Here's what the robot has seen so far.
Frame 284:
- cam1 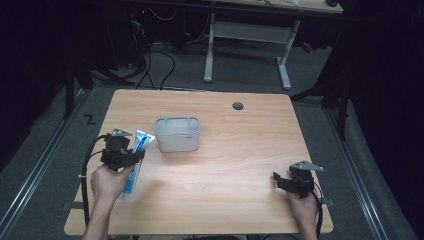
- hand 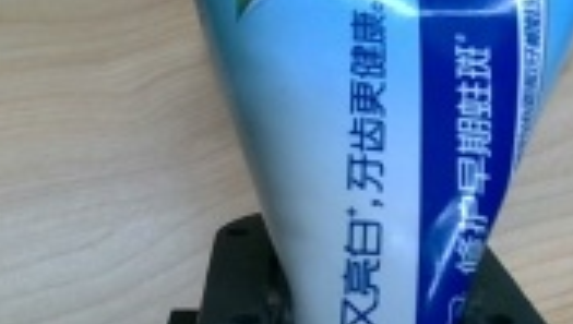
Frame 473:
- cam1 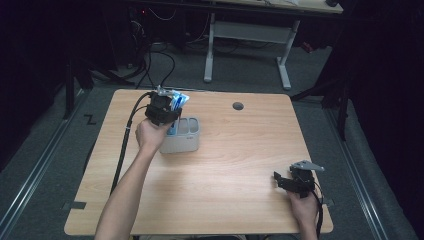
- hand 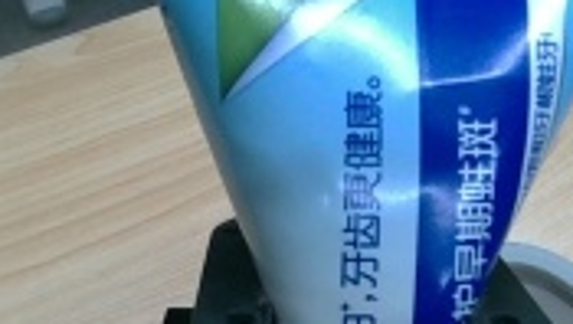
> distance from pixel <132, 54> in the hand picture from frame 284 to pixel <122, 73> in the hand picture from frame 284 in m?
0.009
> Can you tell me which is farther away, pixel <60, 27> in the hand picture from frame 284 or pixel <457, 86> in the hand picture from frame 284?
pixel <60, 27> in the hand picture from frame 284
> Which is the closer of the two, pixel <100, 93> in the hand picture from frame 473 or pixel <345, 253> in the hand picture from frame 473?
pixel <345, 253> in the hand picture from frame 473
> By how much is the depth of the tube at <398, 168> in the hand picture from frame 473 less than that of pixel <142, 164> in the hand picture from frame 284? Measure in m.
0.165
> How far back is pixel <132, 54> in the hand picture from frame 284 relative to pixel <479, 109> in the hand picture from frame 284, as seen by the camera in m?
0.182
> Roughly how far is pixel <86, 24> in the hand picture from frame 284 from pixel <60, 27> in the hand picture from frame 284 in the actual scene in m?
0.009
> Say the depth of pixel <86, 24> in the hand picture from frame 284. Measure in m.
0.260
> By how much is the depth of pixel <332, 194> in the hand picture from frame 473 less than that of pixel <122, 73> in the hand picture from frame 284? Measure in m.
0.179
